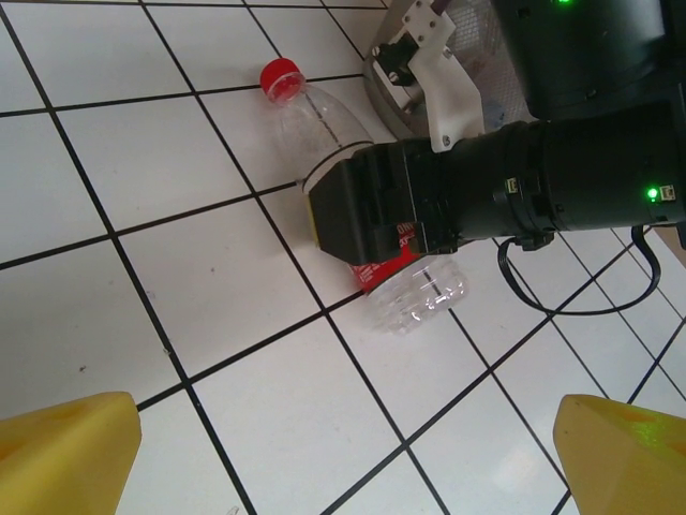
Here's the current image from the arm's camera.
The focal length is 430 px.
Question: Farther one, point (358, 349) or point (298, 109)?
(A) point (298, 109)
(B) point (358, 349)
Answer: A

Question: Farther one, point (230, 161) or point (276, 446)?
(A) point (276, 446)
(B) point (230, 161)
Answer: B

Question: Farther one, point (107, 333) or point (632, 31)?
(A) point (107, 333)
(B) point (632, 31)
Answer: A

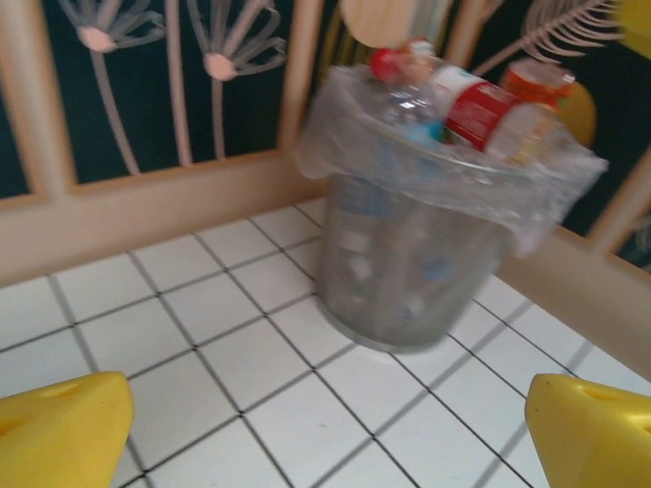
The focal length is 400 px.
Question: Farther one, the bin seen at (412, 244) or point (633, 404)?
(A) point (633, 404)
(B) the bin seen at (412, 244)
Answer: B

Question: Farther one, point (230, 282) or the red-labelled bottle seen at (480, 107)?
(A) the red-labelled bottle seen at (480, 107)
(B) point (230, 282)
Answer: B

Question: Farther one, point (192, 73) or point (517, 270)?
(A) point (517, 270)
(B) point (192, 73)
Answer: A

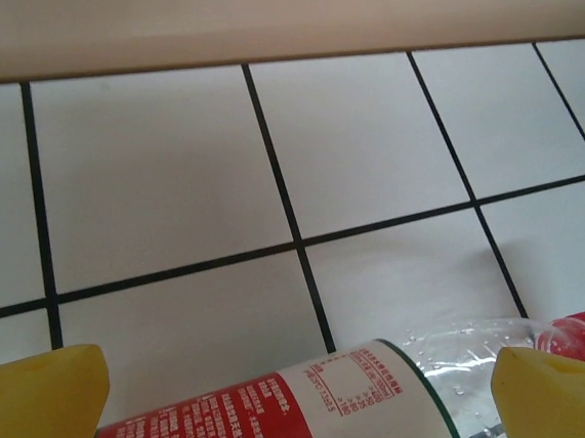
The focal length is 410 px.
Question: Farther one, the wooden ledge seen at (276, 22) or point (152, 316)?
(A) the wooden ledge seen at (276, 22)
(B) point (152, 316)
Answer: A

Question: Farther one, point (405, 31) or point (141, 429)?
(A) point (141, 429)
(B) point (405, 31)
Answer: B

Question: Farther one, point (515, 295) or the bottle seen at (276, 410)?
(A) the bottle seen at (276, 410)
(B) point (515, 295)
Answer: B

